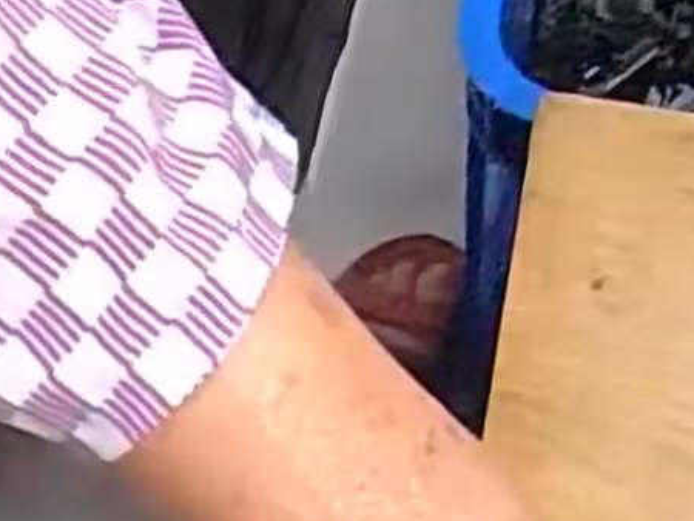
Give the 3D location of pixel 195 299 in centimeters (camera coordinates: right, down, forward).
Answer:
(-2.6, 0.7, 21.5)

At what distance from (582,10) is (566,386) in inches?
16.12

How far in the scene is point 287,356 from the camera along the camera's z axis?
0.22 meters

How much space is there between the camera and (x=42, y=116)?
0.21 meters

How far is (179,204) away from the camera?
218 millimetres

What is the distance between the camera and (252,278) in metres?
0.22

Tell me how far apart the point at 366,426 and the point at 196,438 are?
0.03m

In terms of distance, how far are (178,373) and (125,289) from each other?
0.02m

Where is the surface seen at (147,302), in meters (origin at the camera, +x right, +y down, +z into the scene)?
(-0.034, 0.007, 0.213)

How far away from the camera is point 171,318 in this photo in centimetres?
21.4

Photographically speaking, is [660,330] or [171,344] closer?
[171,344]

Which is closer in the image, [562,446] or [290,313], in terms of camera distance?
[290,313]

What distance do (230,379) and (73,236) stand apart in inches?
1.43

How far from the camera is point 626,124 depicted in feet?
1.27

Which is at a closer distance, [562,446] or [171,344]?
[171,344]

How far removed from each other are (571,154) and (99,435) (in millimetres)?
210

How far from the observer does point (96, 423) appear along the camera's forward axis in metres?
0.22

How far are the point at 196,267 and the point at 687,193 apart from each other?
0.21m

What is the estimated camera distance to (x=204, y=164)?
0.22m

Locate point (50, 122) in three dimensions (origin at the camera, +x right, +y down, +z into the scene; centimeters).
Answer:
(-5.1, -2.4, 21.5)

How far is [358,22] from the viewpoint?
1.06 meters
